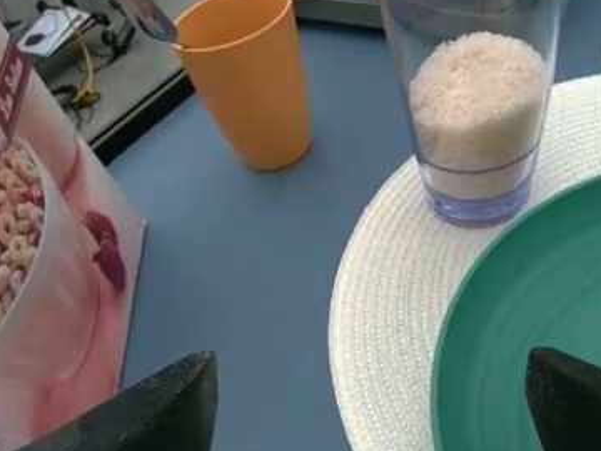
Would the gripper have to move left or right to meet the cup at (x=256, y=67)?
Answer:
left
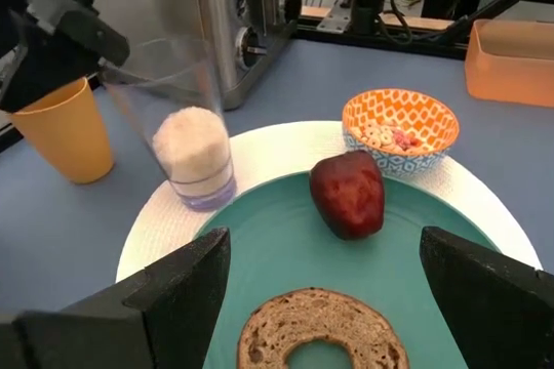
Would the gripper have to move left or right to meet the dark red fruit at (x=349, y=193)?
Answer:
right
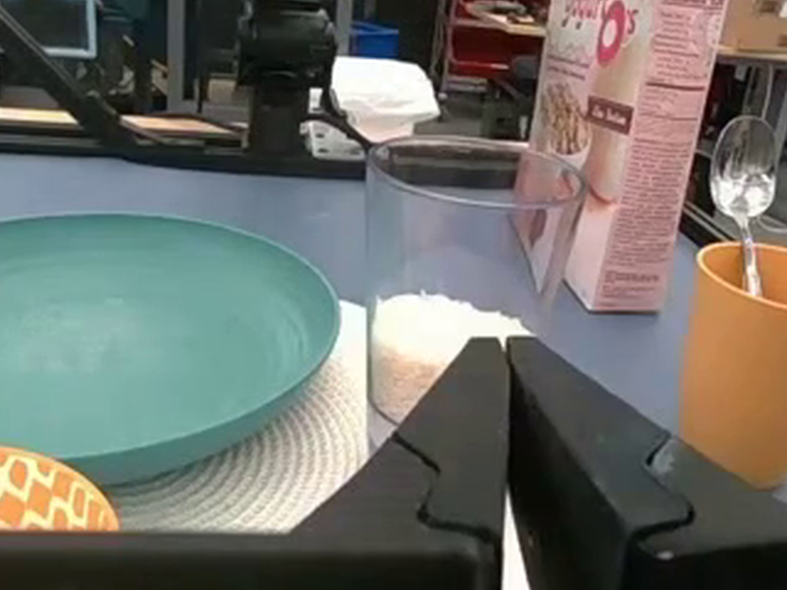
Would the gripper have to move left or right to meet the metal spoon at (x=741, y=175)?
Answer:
right
